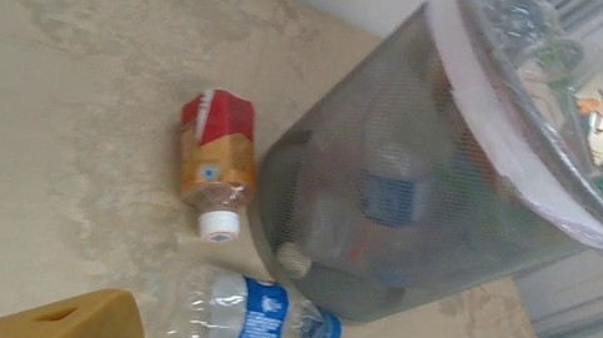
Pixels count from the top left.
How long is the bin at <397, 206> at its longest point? 308 millimetres.
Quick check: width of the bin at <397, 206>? 220 millimetres.
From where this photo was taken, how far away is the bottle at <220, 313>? 343 millimetres.
